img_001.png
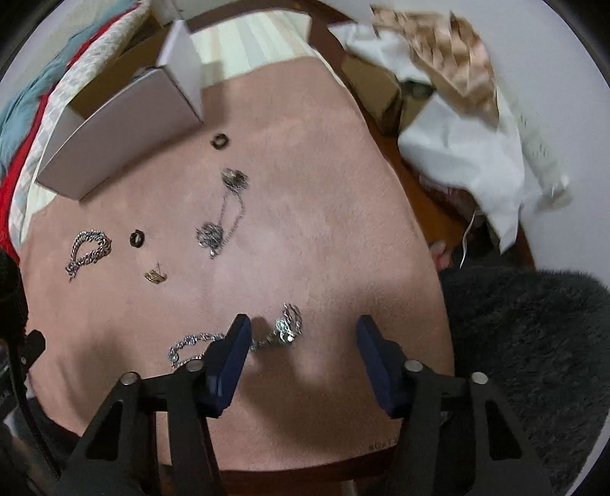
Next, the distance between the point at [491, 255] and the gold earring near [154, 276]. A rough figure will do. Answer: 75 centimetres.
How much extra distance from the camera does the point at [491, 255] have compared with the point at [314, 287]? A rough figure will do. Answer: 38 centimetres.
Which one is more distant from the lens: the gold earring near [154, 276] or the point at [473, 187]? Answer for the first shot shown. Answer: The point at [473, 187].
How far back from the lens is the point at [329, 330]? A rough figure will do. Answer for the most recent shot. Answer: 13 centimetres.
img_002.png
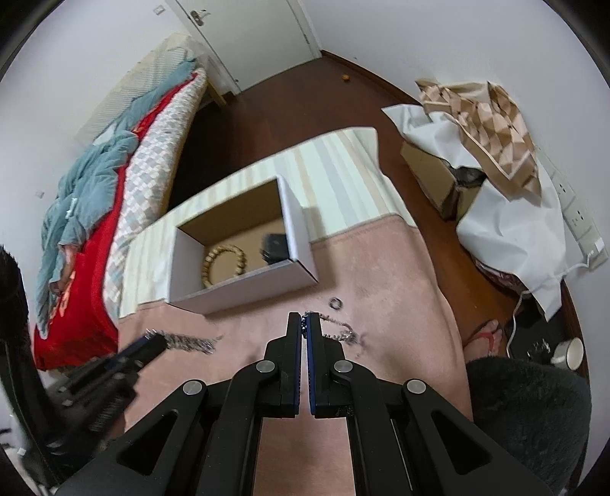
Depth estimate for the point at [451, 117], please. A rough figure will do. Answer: 54 centimetres.
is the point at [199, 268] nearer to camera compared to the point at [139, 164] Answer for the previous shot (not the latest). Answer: Yes.
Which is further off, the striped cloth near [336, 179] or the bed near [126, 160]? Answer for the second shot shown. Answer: The bed.
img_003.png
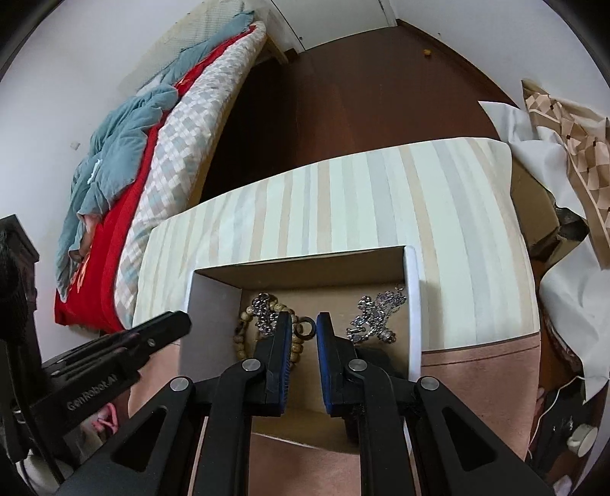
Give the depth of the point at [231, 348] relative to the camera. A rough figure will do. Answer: 22 centimetres.
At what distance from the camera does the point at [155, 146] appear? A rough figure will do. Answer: 52 centimetres.
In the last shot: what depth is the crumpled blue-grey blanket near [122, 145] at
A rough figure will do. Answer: 48 centimetres.
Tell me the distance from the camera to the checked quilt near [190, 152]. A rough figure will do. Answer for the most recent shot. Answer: 49 centimetres.
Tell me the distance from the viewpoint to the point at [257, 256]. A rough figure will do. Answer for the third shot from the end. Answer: 14 centimetres.
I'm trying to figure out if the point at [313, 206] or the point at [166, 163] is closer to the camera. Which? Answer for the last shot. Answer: The point at [313, 206].
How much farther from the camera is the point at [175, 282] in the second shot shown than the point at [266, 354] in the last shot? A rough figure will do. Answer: 20 centimetres.
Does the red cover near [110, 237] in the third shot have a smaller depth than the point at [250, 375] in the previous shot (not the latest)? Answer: No.
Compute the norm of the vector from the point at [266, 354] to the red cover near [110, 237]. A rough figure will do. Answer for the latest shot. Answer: 54 centimetres.
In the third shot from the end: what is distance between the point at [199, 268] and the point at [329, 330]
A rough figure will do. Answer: 9 centimetres.
